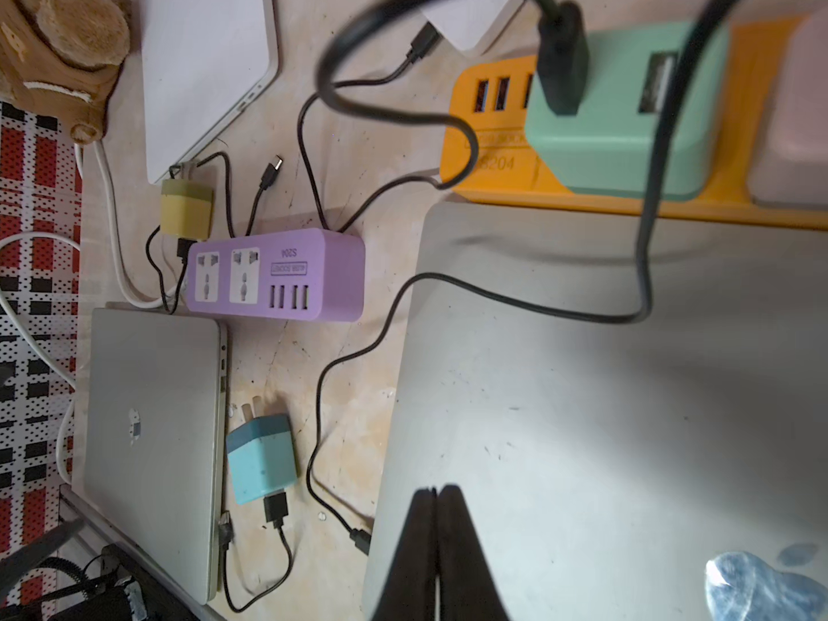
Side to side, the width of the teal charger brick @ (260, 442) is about 4.4 cm.
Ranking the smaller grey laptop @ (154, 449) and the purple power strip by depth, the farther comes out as the smaller grey laptop.
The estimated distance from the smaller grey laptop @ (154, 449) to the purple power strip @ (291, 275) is 26.9 cm.
